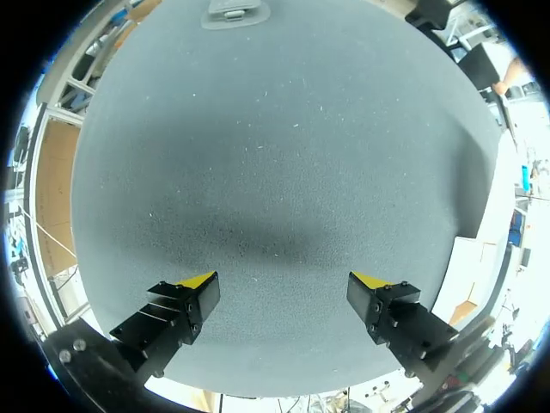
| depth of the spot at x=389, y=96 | 139 mm |
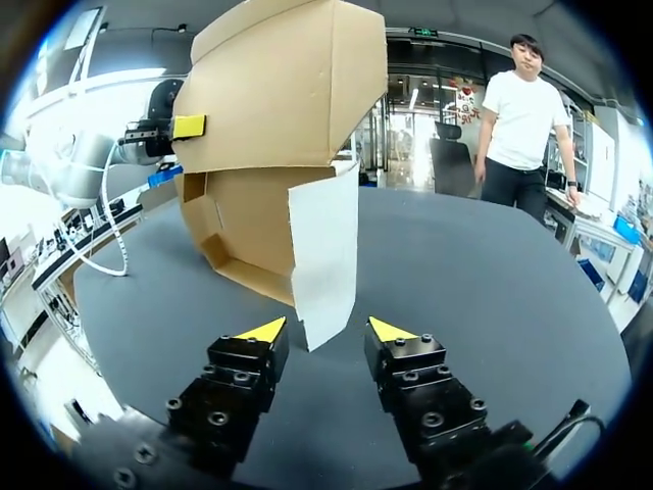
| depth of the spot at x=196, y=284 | 246 mm |
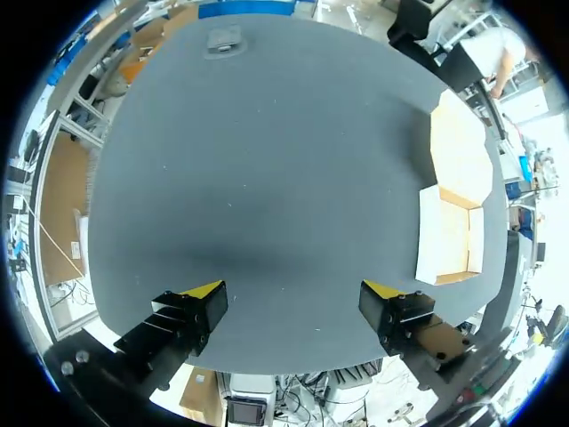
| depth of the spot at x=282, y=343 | 201 mm |
